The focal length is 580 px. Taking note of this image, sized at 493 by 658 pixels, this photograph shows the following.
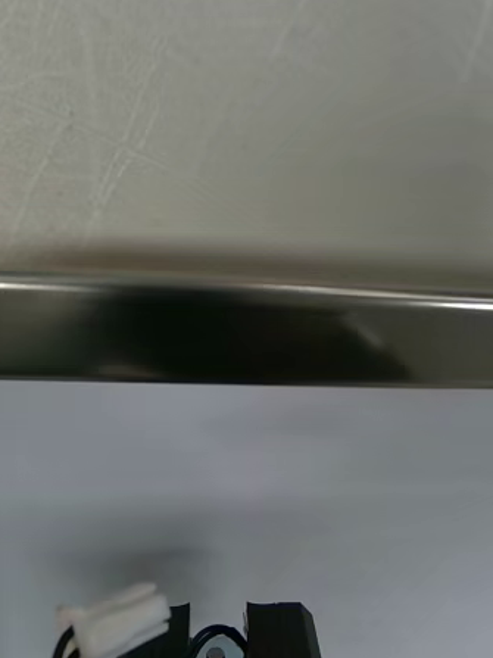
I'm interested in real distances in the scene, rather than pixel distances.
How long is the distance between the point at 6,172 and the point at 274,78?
0.132 feet

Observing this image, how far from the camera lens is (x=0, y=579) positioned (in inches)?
4.21

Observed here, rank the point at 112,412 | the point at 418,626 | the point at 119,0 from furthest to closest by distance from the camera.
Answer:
the point at 418,626, the point at 112,412, the point at 119,0

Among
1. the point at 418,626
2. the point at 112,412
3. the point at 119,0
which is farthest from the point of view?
the point at 418,626

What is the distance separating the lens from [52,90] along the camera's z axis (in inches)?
3.09

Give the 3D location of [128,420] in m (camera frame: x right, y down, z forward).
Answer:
(-0.020, 0.016, 0.098)

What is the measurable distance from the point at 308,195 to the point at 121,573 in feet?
0.26

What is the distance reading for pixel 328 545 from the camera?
0.12 metres

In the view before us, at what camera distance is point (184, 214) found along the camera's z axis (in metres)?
0.09

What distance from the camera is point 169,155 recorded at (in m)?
0.08

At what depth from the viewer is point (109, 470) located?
102 millimetres

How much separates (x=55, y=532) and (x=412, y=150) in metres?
0.09

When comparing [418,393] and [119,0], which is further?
[418,393]

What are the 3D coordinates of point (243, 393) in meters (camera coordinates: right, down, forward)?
(-0.001, 0.011, 0.100)

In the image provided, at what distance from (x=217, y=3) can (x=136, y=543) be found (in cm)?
9.2

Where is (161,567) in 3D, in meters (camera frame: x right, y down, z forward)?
(-0.017, 0.047, 0.112)

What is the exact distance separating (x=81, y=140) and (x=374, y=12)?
1.74 inches

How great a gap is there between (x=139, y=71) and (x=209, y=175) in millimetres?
17

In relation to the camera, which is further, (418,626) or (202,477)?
(418,626)

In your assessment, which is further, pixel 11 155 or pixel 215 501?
pixel 215 501

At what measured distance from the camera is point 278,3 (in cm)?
7.9

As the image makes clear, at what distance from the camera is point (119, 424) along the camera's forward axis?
98mm

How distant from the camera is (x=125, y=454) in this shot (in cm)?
10.1
